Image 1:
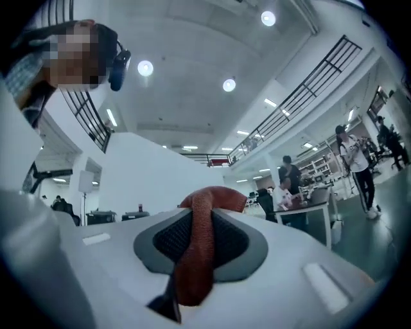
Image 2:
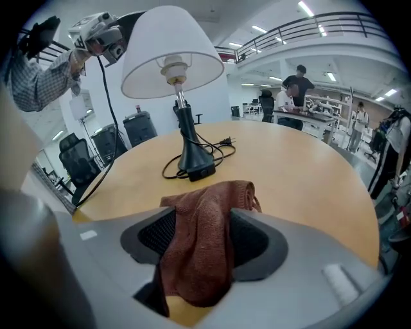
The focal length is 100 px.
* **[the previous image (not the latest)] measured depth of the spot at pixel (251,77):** 3.04 metres.
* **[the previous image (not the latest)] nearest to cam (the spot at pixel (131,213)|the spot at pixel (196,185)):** The spot at pixel (131,213).
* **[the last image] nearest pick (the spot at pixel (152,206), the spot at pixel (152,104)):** The spot at pixel (152,206).
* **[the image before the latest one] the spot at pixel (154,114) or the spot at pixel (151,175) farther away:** The spot at pixel (154,114).
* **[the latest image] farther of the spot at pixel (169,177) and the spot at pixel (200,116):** The spot at pixel (200,116).
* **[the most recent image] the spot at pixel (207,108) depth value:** 2.46 metres.
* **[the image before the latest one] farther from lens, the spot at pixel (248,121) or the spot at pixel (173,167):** The spot at pixel (248,121).
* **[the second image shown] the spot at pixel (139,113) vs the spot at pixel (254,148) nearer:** The spot at pixel (254,148).
